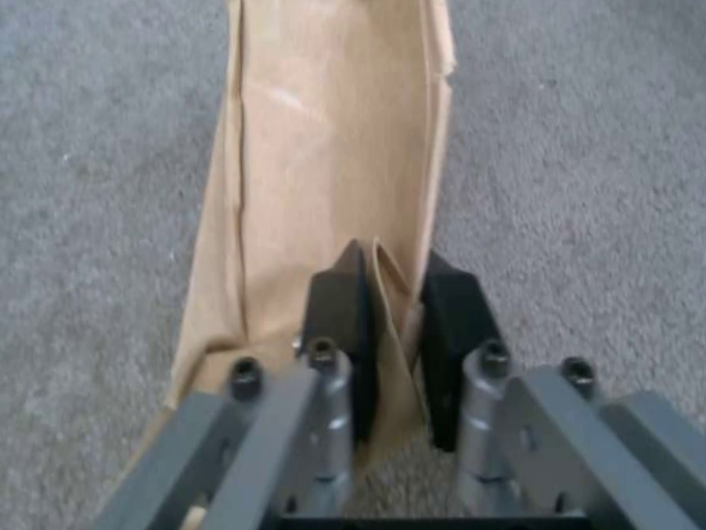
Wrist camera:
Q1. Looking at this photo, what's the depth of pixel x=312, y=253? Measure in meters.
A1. I'd estimate 0.149 meters.

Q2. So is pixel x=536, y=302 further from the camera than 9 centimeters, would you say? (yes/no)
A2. Yes

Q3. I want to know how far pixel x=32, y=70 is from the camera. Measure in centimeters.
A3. Looks like 22.0 centimeters.

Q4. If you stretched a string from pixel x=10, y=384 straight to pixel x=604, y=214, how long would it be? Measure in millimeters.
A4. Roughly 266 millimeters.

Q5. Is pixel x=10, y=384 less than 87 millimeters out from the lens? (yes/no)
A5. No

